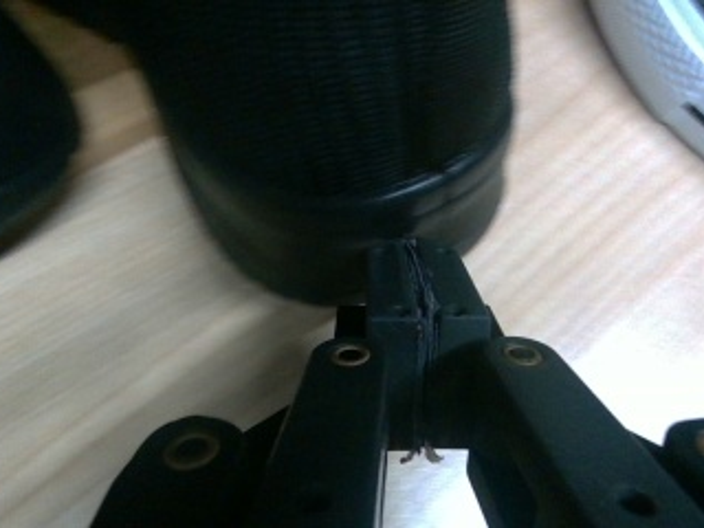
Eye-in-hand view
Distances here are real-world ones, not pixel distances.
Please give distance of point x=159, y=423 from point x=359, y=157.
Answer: Around 3.4in
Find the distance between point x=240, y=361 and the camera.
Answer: Around 5.3in
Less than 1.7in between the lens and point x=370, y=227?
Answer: Nope
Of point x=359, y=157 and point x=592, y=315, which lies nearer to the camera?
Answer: Point x=359, y=157
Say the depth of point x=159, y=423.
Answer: Around 5.0in
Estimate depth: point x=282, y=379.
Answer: Around 5.3in
